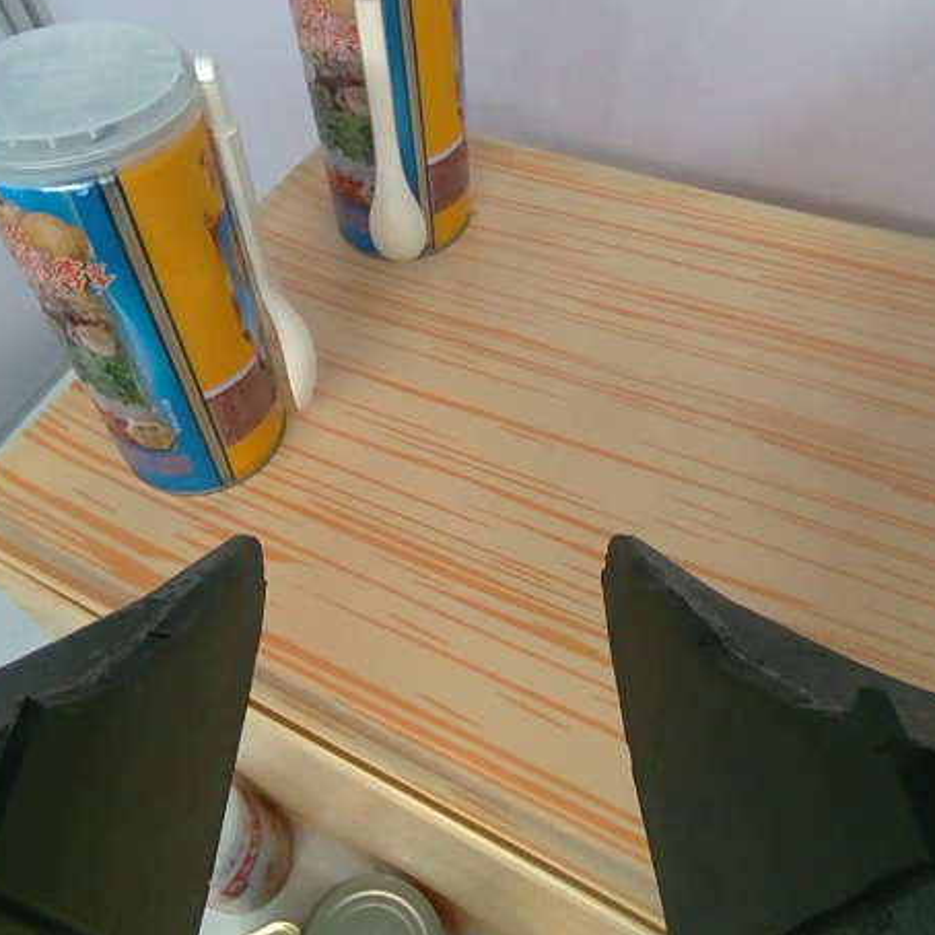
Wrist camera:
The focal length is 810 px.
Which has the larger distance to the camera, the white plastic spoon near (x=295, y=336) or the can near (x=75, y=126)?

the white plastic spoon

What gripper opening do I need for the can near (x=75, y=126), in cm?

6.1 centimeters

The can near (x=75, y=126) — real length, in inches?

6.0 inches

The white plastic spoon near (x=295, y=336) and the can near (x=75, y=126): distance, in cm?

10.6 centimeters

